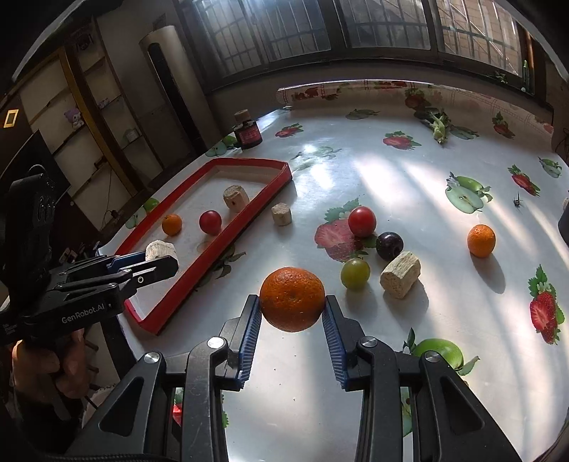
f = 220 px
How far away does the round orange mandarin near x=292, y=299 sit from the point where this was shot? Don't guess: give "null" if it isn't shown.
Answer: 10.8 cm.
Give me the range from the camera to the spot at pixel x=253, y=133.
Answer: 45.6 cm.
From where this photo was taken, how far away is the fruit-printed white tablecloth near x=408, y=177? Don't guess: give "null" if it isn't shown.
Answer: 27.1 cm.
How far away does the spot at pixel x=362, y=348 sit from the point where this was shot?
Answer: 7.5 cm.
